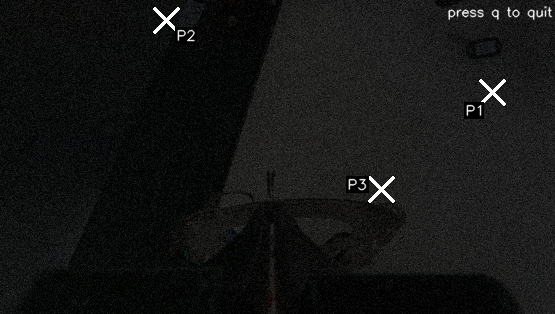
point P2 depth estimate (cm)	48
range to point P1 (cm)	39
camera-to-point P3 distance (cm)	35
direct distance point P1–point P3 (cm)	18
